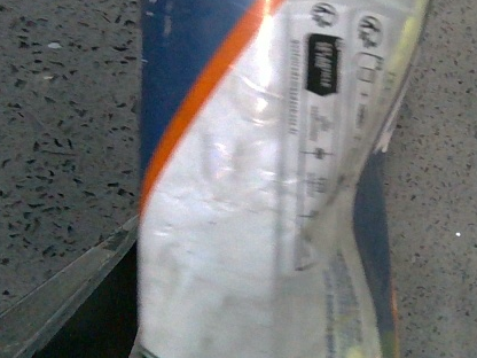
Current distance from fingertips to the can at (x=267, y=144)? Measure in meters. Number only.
0.038
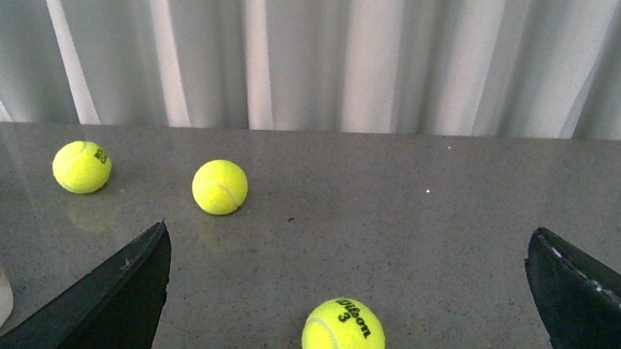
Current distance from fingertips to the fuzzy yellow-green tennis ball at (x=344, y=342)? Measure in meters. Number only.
0.258
